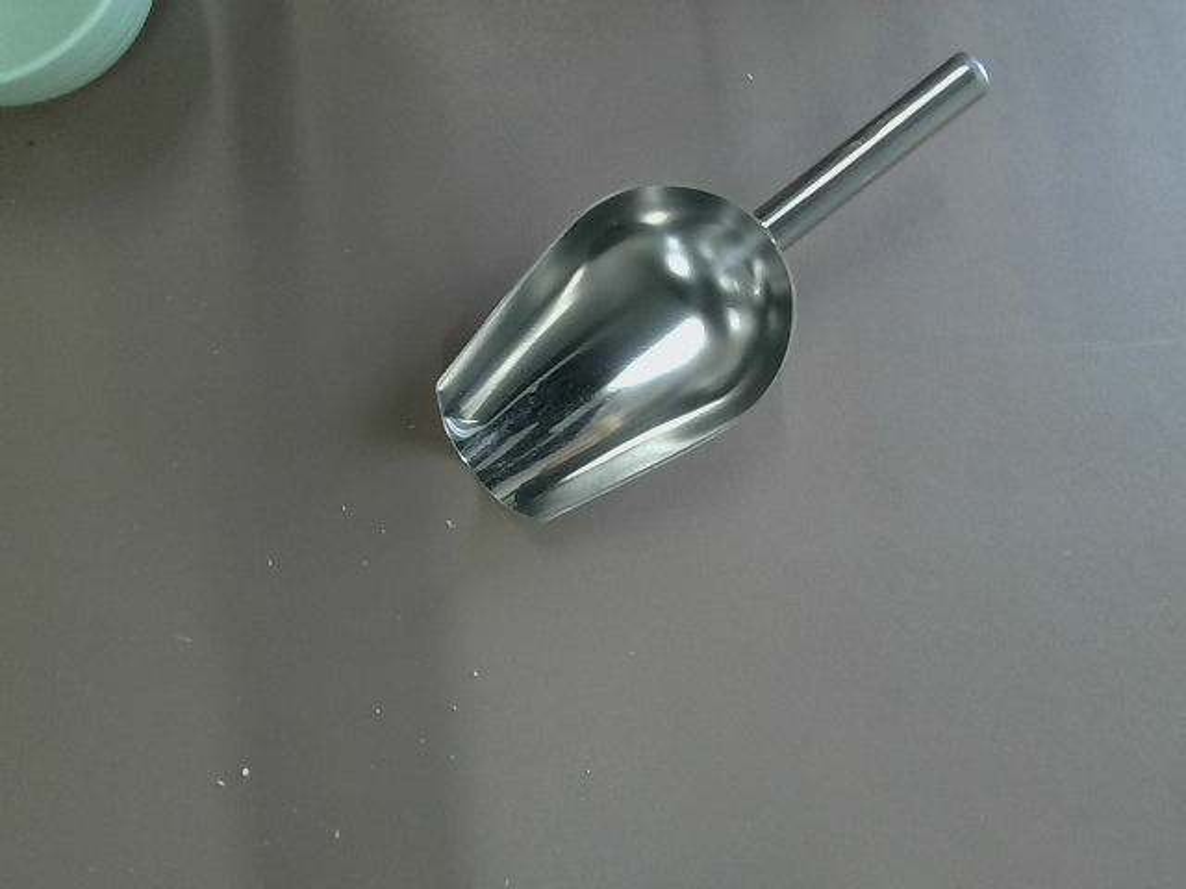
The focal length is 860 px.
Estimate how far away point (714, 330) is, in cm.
32.7
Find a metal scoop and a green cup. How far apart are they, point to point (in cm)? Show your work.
Metal scoop: at (643, 332), depth ≈ 32.8 cm
Green cup: at (60, 47), depth ≈ 29.6 cm
Gap across the image ≈ 22.5 cm
Depth gap = 32.8 - 29.6 = 3.2 cm
Distance = sqrt(gap across the image^2 + depth gap^2) = sqrt(22.5^2 + 3.2^2) = 22.7 cm
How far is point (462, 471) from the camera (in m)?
0.353
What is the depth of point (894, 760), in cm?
35.4
